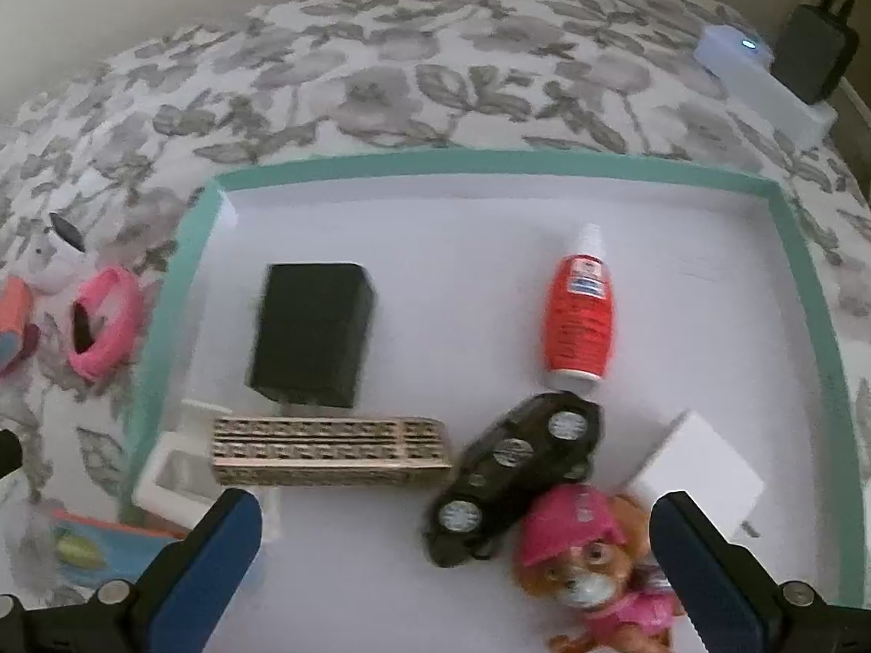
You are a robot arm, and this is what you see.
Give the depth of the black toy car relative to the camera. [mm] Roughly is fine. Just the number.
Answer: 142
How long is the black toy car from one end to the other (mm)? Roughly is fine. Just the number.
Answer: 70
Would you mind estimating how wide the black toy car is (mm)? Roughly is fine. Just the number.
Answer: 27
